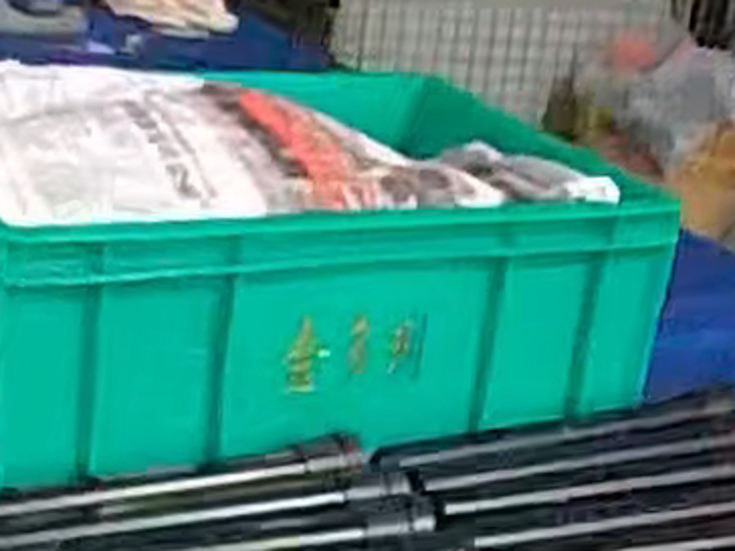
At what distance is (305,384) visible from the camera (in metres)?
0.773

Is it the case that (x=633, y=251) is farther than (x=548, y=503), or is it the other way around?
(x=633, y=251)

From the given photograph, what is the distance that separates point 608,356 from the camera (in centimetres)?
85.7

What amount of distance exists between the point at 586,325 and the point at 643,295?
3.9cm

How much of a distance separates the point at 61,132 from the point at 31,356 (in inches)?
5.23

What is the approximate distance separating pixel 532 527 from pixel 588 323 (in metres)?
0.162

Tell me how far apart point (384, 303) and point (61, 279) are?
17.2 centimetres

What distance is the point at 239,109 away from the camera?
87.3 cm

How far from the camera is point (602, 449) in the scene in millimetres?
794

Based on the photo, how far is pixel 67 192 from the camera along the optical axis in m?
0.720

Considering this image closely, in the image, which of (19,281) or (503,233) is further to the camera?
(503,233)

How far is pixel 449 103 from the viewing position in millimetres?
1038

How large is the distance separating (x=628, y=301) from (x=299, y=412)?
8.02 inches

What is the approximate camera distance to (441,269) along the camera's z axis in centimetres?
78.5

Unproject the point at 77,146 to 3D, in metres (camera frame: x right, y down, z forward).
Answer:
(-0.144, -0.064, 0.765)

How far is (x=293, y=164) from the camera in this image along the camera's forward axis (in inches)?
32.21

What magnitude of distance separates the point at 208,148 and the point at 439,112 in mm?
273

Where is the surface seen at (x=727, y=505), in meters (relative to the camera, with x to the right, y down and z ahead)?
(0.184, 0.117, 0.757)

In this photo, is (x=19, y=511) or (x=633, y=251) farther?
(x=633, y=251)

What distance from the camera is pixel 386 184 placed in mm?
831

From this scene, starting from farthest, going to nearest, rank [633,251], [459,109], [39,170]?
[459,109] → [633,251] → [39,170]

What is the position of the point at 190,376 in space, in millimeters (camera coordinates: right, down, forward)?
(-86, 50, 743)

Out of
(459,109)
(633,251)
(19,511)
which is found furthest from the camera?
(459,109)
